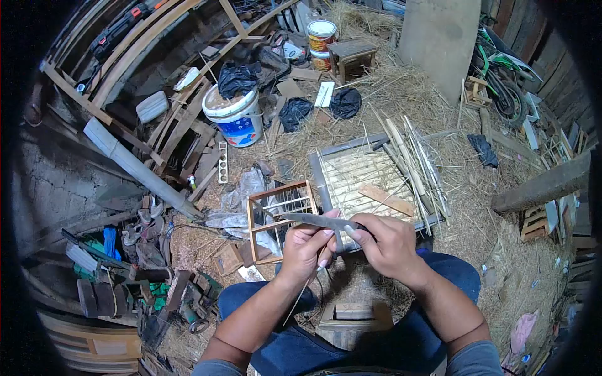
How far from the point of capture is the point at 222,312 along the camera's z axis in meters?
0.377

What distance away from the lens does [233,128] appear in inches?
36.29

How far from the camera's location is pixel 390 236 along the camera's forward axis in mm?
250

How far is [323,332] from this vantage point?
513 mm

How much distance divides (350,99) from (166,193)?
3.637 feet

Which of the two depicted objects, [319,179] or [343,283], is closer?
[319,179]

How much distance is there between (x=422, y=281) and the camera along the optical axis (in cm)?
24.7

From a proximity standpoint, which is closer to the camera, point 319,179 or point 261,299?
point 261,299

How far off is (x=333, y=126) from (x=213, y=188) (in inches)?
30.95

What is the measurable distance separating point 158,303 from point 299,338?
1.110m

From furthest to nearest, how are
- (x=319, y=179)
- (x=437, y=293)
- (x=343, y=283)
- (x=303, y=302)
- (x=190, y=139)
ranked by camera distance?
1. (x=190, y=139)
2. (x=343, y=283)
3. (x=303, y=302)
4. (x=319, y=179)
5. (x=437, y=293)

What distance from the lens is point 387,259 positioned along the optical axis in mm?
252

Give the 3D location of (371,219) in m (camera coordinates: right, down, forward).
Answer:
(0.094, 0.039, 0.277)

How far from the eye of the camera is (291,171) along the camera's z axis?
99.1cm

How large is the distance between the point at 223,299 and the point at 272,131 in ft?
3.086

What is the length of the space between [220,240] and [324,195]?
0.664m

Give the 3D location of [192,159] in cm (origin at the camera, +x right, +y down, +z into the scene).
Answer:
(-72.4, -21.5, 104.2)

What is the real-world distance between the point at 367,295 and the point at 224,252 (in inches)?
28.51

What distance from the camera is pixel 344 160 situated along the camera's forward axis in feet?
1.995

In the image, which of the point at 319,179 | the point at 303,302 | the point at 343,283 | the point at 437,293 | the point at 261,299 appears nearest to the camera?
the point at 437,293

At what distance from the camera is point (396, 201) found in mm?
536

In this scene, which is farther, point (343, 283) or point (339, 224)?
point (343, 283)

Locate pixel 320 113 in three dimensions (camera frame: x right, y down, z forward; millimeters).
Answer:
(70, -459, 1043)
